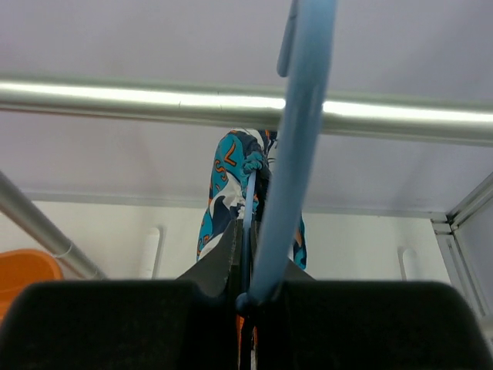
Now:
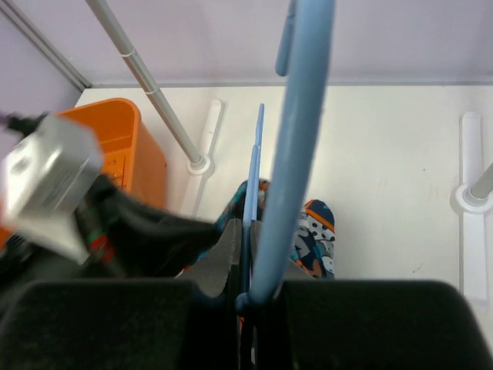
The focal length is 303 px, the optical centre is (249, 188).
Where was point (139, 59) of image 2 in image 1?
[79, 254]
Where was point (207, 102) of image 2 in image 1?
[143, 229]
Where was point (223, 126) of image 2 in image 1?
[163, 260]
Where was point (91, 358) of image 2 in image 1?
on the gripper
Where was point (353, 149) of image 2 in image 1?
hidden
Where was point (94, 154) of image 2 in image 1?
moved
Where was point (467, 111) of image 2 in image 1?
[402, 243]
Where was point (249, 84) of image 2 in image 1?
[190, 205]
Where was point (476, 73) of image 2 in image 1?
[402, 205]
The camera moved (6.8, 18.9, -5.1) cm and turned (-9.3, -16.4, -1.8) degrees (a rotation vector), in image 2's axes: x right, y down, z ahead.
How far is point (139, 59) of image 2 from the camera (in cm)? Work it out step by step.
In image 1: (79, 254)
Lens distortion: small
Without the rotation = (79, 254) rotated by (9.3, 16.4, 1.8) degrees = (181, 196)
Disparity in y = 196 − 59 = 137 px
Pixels from centre = 196 − 188 = 8 px
Depth = (focal length × move down − pixels from centre × move ahead) / disparity = (303 × 18.9 − 8 × (-5.1)) / 137 = (5726.7 − (-40.8)) / 137 = 5767.5 / 137 = 42.1 cm
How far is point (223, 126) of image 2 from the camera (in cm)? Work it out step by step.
In image 1: (163, 260)
Lens distortion: small
Without the rotation = (163, 260) rotated by (9.3, 16.4, 1.8) degrees = (252, 206)
Disparity in y = 206 − 126 = 80 px
Pixels from centre = 206 − 188 = 18 px
Depth = (focal length × move down − pixels from centre × move ahead) / disparity = (303 × 18.9 − 18 × (-5.1)) / 80 = (5726.7 − (-91.8)) / 80 = 5818.5 / 80 = 72.7 cm
